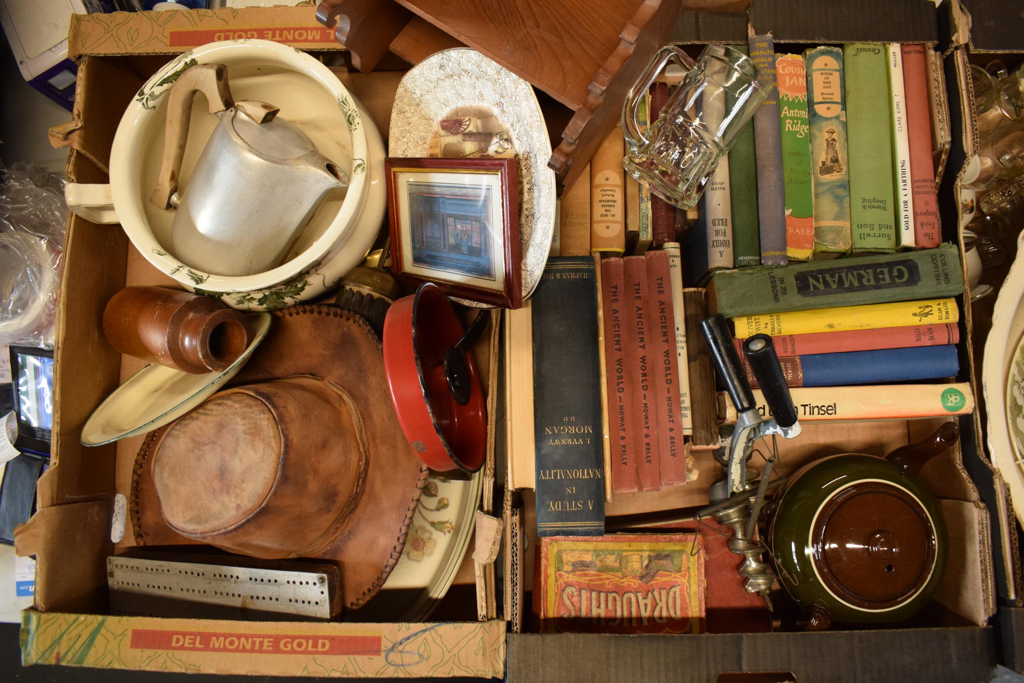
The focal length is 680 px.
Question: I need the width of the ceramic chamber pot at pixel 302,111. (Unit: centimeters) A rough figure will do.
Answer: Approximately 21 centimeters.

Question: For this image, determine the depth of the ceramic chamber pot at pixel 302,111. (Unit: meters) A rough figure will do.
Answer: Approximately 0.57 meters.

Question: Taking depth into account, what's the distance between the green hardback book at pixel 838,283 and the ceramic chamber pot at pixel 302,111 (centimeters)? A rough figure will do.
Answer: Approximately 46 centimeters.

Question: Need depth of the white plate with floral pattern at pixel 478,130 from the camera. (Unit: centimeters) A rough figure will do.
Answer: Approximately 54 centimeters.

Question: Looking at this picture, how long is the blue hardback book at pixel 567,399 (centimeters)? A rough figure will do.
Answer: Approximately 22 centimeters.

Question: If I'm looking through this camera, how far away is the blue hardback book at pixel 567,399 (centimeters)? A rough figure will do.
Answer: Approximately 53 centimeters.

